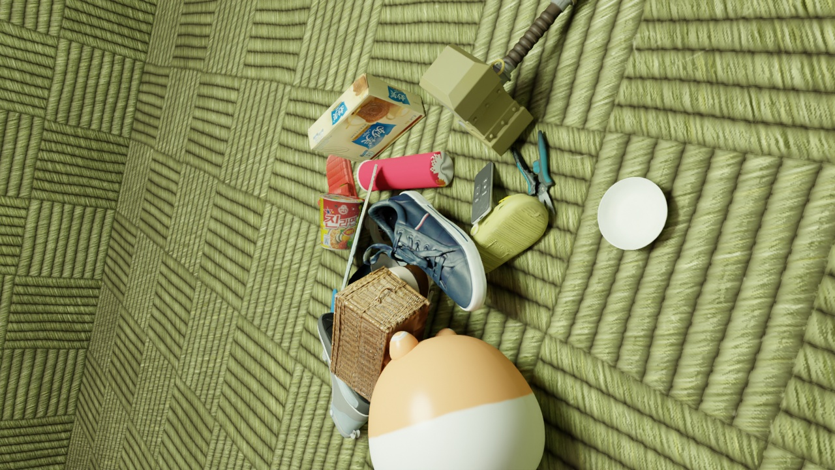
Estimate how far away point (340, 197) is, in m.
1.354
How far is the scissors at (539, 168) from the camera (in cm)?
100.0
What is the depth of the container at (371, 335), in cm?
100.3
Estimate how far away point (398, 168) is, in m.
1.173
